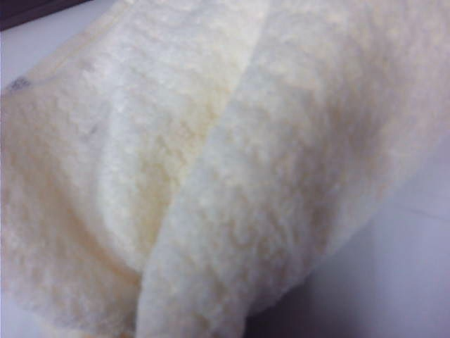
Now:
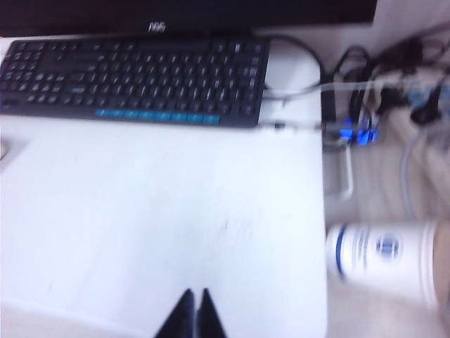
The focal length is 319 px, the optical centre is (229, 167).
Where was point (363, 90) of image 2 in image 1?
out of view
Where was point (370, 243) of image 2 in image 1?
out of view
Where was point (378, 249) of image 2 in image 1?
out of view
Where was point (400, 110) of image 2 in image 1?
out of view
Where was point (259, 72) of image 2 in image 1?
out of view
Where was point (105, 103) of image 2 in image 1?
out of view
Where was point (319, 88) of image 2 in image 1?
out of view
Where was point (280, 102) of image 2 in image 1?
out of view
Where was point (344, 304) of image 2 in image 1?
out of view
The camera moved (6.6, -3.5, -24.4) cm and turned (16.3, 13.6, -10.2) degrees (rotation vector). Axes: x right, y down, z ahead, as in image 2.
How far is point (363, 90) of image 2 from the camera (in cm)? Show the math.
In image 1: out of view, so can't triangulate
Depth ~ 46.6 cm
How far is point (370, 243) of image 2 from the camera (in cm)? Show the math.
In image 1: out of view, so can't triangulate
Depth ~ 28.0 cm
